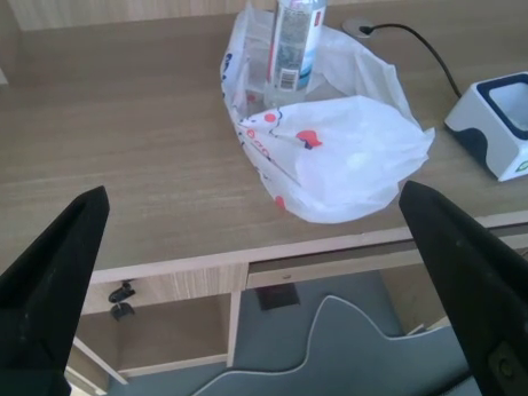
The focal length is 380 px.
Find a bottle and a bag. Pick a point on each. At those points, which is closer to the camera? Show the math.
Bottle: at (290, 84), depth ~ 47.1 cm
Bag: at (333, 147), depth ~ 34.2 cm
Comparison: 34.2 < 47.1
Closer: bag
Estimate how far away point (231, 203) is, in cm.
43.2
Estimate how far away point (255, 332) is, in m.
1.060
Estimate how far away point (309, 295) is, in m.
1.115
